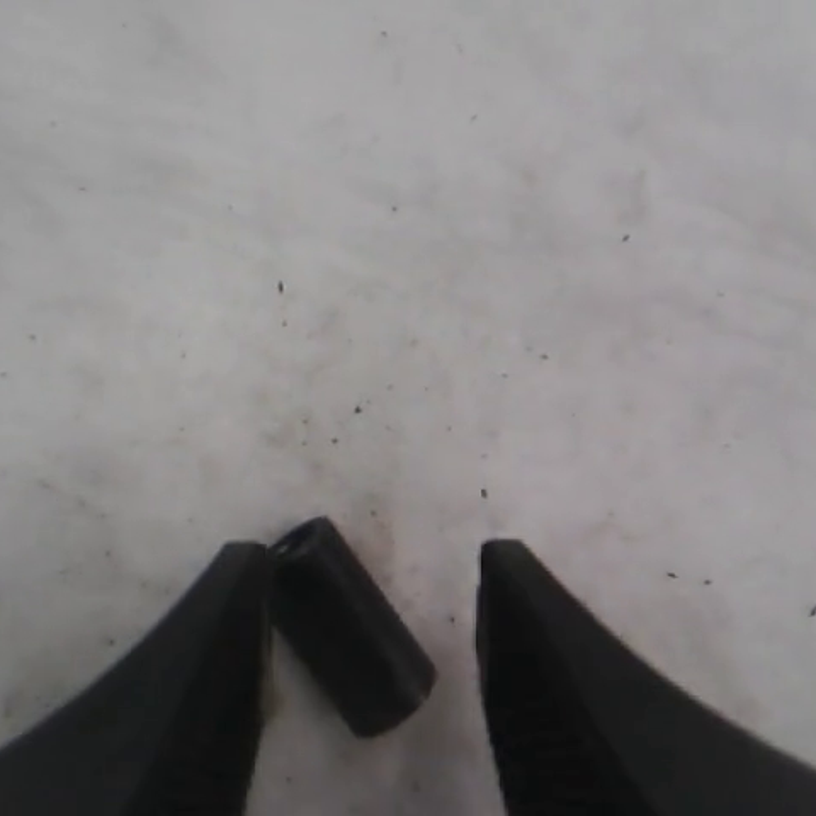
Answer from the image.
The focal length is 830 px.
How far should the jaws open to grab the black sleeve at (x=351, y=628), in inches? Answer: ~0.7 in
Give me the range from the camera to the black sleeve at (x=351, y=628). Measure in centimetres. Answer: ~13.8 cm
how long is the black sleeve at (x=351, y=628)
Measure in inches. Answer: ~1.4 in
